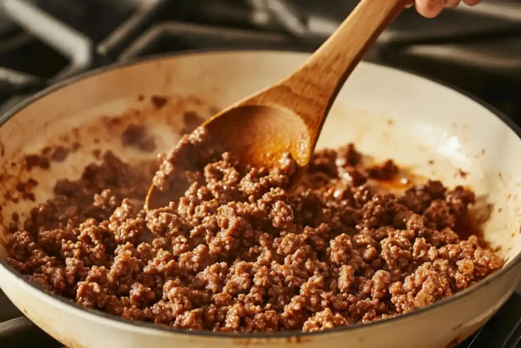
(1) From end to end, how long is the ground beef?
Solution: 9.1 inches
